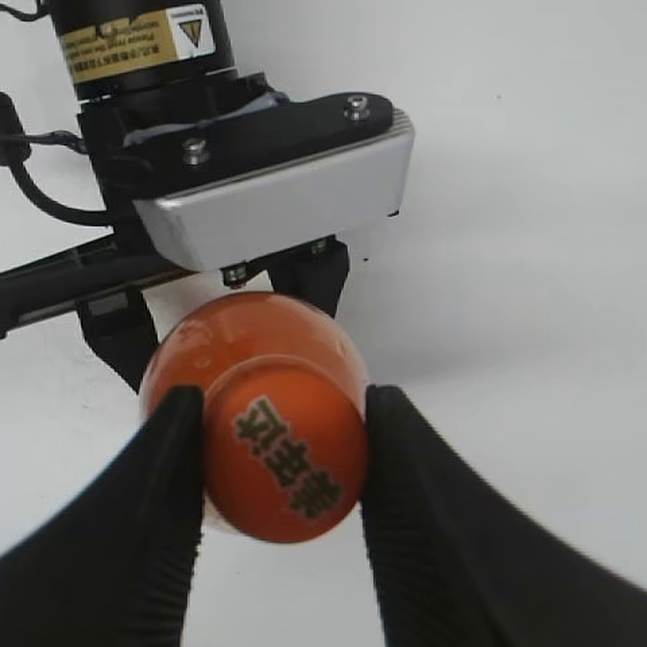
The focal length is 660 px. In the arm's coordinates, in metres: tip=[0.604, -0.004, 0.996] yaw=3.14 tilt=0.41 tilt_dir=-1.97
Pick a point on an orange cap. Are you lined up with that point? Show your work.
Orange cap: pixel (287, 454)
Going straight down, the gripper lands at: (286, 439)
Error right in the image ≈ -0.002 m
Error up in the image ≈ 0.000 m
Image right, in the arm's axes = (cos(yaw), sin(yaw)) = (cos(3.14), sin(3.14)) = (-1.000, 0.002)
Image up, in the arm's axes = (-sin(yaw), cos(yaw)) = (-0.002, -1.000)
Move = error right × image right + error up × image up = -0.002 × (-1.000, 0.002) + 0.000 × (-0.002, -1.000) = (0.002, 0.000) m
New position = tip + move = (0.604, -0.004) + (0.002, 0.000) = (0.606, -0.004) m
Length of the move = √(0.002² + 0.000²) = 0.002 m
Lined up (within 0.02 m)? 0.002 < 0.02, so yes
